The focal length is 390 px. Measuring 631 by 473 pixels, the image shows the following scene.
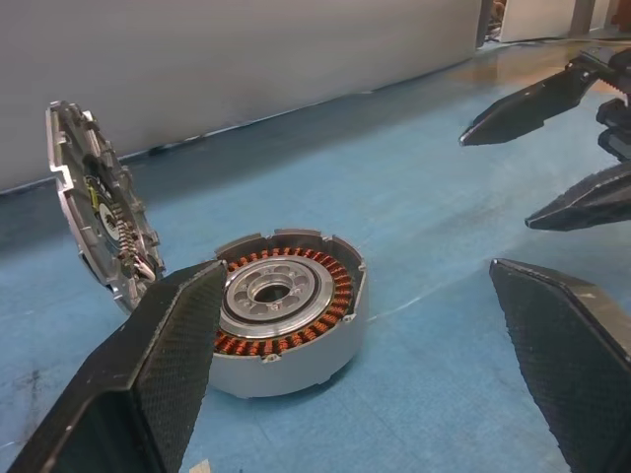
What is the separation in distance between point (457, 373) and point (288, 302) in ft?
0.261

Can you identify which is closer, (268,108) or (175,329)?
(175,329)

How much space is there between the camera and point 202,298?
0.088 meters

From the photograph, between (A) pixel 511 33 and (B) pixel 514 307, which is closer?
(B) pixel 514 307

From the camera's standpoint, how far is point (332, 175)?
0.371 meters

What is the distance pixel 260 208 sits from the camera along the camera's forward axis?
336mm

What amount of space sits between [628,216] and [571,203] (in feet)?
0.083

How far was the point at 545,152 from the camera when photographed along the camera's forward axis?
0.336 metres

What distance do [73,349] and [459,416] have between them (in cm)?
20.1

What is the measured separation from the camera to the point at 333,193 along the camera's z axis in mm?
337

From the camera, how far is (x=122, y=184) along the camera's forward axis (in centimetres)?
18.1

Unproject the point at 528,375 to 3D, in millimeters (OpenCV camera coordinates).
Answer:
(47, 30, 85)

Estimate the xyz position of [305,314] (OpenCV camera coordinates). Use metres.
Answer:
(-0.004, 0.033, 0.173)

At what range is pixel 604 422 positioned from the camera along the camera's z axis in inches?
2.48

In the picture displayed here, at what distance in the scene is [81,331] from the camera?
8.95 inches

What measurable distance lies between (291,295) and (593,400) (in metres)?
0.131

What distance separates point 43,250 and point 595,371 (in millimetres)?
385

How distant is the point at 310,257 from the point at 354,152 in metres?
0.236

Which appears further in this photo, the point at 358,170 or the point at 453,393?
the point at 358,170

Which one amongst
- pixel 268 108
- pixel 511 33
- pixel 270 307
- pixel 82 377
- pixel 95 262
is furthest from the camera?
pixel 511 33

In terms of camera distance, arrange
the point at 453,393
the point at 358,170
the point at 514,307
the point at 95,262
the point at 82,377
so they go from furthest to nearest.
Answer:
the point at 358,170
the point at 453,393
the point at 95,262
the point at 514,307
the point at 82,377

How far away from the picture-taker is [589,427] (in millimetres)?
66

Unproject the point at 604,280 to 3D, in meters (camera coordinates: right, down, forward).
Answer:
(0.146, 0.020, 0.192)
